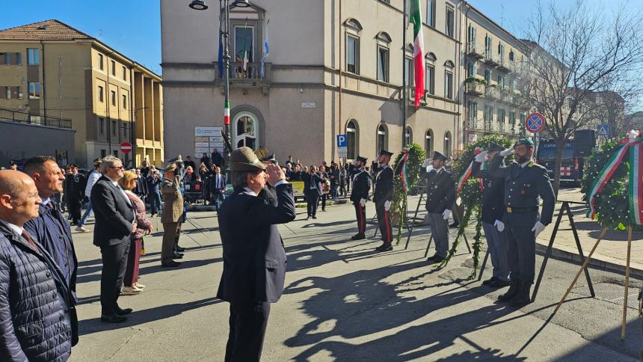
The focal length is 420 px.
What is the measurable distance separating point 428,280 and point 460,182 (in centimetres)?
198

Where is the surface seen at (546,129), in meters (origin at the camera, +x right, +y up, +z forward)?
(8.87, 2.02, 16.66)

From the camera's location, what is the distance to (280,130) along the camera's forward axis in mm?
21719

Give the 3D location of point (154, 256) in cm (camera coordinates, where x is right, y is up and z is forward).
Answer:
(-325, -148, 824)

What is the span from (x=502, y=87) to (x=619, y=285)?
37.9 metres

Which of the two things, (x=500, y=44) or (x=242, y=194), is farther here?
(x=500, y=44)

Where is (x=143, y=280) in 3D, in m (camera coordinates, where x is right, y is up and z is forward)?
(-2.78, -1.56, 6.61)

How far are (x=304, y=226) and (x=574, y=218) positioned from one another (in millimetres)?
7890

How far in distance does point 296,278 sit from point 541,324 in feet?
11.3

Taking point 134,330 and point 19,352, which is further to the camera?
point 134,330

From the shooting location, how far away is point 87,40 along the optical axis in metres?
40.8

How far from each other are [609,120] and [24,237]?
78.8 ft

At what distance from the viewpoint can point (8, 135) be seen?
83.8ft

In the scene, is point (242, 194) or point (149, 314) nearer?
point (242, 194)

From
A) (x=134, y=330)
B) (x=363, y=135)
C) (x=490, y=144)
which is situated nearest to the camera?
(x=134, y=330)

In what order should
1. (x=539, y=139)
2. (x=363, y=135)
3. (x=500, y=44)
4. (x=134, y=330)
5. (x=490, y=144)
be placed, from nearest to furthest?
(x=134, y=330)
(x=490, y=144)
(x=363, y=135)
(x=539, y=139)
(x=500, y=44)

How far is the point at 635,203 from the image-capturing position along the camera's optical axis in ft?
14.5

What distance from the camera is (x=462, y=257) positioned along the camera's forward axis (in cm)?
809

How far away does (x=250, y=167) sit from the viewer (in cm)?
327

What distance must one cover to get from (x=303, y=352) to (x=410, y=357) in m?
1.03

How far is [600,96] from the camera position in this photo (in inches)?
650

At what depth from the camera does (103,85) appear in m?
44.5

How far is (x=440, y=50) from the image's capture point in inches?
1235
